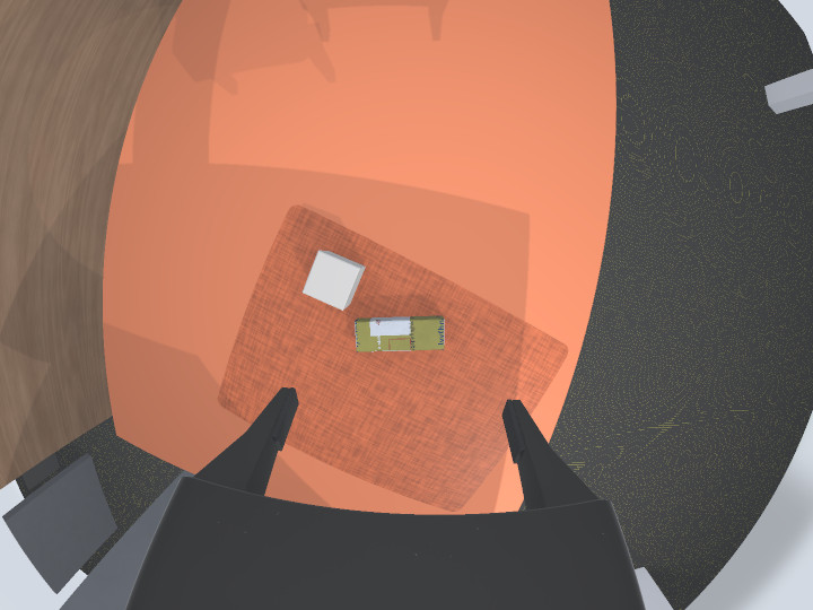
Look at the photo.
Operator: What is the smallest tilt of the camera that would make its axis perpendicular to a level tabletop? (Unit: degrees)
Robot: 9
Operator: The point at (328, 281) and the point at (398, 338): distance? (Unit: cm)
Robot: 8.8
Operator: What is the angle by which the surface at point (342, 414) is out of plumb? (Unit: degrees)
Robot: 90
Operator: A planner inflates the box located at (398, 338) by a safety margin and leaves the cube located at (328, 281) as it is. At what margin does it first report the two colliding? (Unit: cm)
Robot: 1.6
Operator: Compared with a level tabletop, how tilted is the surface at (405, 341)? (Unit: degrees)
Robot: 0
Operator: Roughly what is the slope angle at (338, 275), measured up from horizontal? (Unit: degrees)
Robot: 0
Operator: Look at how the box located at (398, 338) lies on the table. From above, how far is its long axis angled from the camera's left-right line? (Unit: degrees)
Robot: 2
